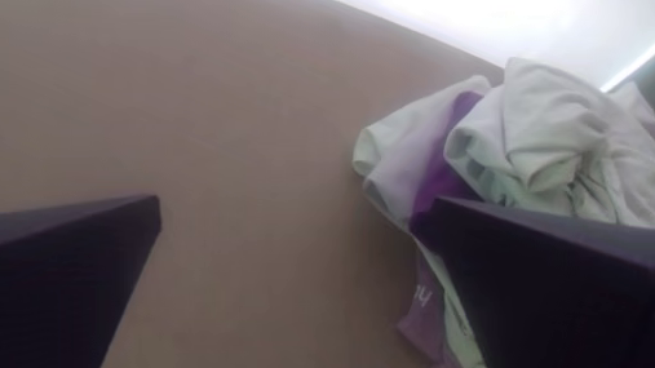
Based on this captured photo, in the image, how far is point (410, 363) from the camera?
387 mm

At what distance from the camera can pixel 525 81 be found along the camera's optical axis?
36.1 centimetres

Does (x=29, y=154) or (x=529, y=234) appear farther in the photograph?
(x=29, y=154)

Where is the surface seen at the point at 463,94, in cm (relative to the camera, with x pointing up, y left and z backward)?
(8.7, -14.0, -43.5)

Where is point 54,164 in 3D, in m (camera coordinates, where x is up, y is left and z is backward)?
(0.007, 0.243, -0.346)

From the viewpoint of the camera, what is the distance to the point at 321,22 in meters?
0.487

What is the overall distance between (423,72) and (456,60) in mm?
62

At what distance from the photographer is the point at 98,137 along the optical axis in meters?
0.368

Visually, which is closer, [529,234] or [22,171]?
[529,234]

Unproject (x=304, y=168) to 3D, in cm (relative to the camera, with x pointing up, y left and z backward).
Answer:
(1.5, 2.2, -42.1)

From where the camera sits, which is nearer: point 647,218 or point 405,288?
point 647,218

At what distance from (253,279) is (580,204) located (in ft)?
0.886

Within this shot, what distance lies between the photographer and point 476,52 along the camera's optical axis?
80.0cm

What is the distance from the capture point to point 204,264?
36.4 cm

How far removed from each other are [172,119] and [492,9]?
0.585 metres

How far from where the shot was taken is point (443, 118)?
0.419 metres

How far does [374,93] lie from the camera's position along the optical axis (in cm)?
47.4

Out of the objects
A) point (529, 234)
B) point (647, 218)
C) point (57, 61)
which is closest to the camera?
point (529, 234)

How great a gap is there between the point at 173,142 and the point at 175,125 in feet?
0.056

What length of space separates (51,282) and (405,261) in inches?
14.99

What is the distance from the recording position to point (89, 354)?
0.075m

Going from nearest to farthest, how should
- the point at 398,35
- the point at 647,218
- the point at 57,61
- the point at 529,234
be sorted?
the point at 529,234 < the point at 647,218 < the point at 57,61 < the point at 398,35

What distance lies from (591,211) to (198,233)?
0.317 meters
